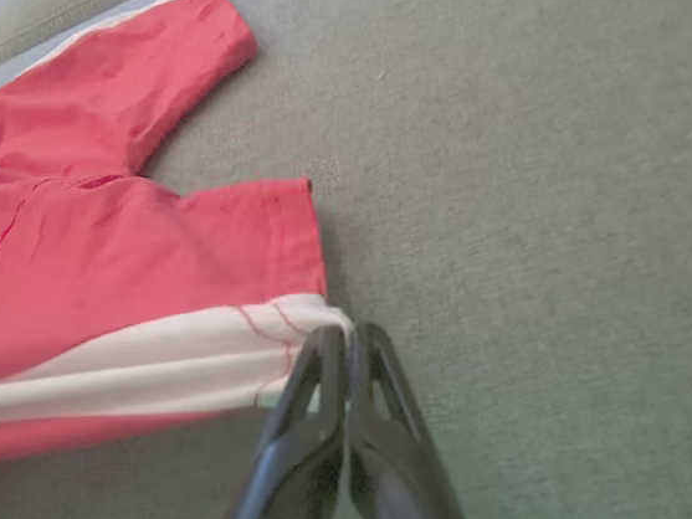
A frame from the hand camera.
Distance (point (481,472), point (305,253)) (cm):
8.8
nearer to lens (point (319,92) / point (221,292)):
point (221,292)
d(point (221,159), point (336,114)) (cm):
5.5
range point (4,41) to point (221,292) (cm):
63.9
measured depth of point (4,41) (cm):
67.4
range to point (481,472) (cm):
17.3
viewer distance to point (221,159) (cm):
27.8
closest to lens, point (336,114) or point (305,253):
point (305,253)
